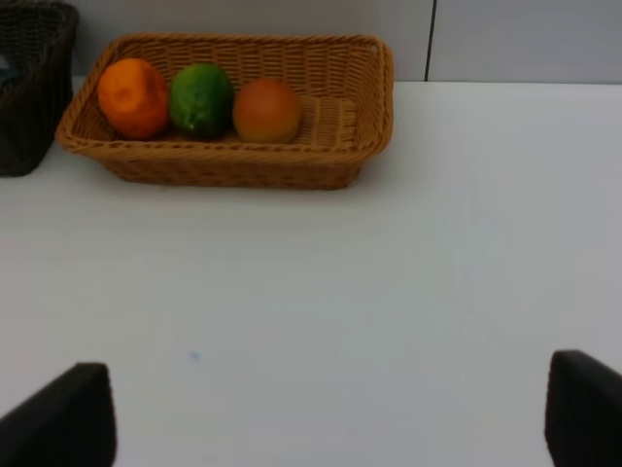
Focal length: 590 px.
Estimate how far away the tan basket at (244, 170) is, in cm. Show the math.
Physical span ≈ 29.1 cm
Opposite edges: (66, 109), (393, 112)
Apparent span = √((393 - 66)² + (112 - 109)²) = 327 px
Depth = focal length × physical span / apparent span = 590 × 29.1 / 327 = 52.5 cm
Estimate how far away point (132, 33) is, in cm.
60.3
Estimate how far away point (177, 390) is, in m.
0.42
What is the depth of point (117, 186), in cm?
56.2
